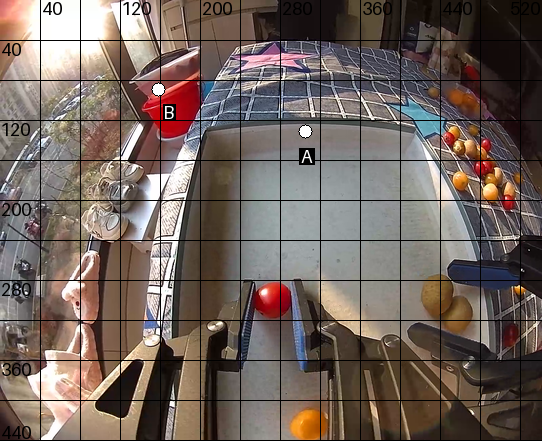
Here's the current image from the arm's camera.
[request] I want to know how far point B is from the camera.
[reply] 69.4 centimeters
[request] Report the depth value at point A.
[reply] 17.3 centimeters
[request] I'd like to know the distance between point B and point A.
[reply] 95.8 centimeters
